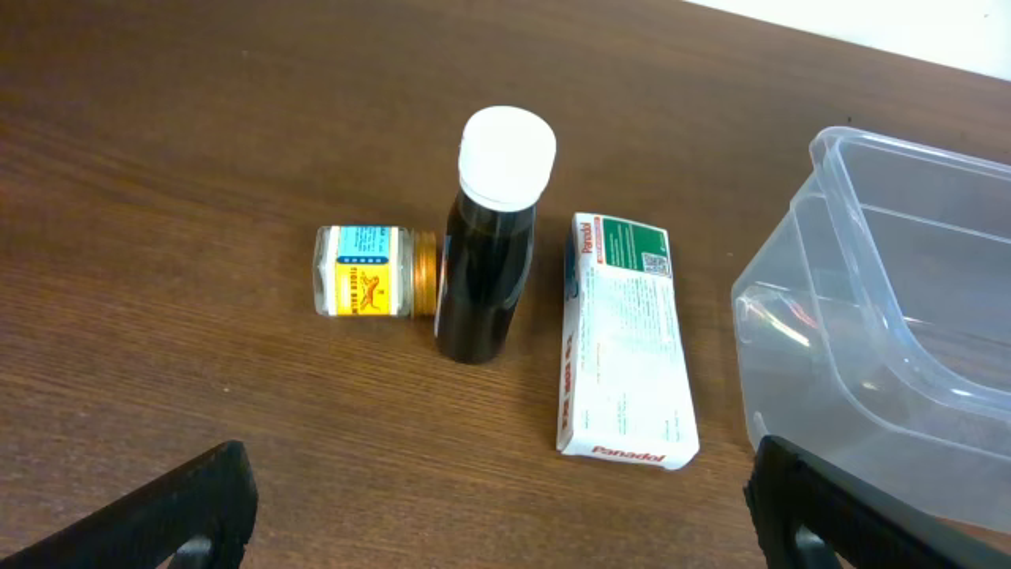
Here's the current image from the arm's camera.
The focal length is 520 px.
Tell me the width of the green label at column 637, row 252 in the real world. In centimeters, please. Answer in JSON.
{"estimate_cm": 3.3}

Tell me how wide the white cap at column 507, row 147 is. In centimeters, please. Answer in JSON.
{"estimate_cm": 2.9}

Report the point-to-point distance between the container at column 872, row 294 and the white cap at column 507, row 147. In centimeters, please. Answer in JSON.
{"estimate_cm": 13.2}

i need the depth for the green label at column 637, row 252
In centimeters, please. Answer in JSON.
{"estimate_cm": 25.6}

